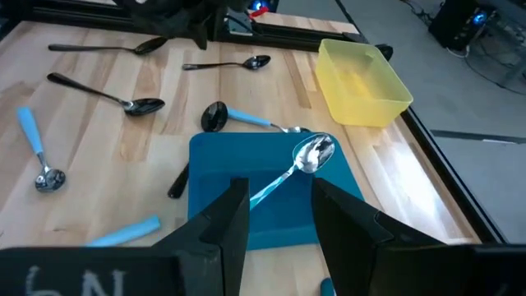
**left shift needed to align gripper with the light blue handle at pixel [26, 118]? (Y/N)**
Y

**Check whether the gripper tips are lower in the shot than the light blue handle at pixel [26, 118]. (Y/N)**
Y.

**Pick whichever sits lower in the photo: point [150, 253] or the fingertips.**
Point [150, 253] is lower in the photo.

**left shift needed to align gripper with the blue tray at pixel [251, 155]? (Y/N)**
Y

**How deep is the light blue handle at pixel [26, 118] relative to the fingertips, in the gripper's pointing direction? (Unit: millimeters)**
The light blue handle at pixel [26, 118]: 245 millimeters.

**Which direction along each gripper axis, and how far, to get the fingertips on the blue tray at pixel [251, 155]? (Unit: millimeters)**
It's 24 millimeters left, 77 millimeters down and 227 millimeters forward.

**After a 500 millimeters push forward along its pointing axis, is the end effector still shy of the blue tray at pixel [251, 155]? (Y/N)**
N

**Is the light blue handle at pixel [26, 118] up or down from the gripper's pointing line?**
You'd move down.

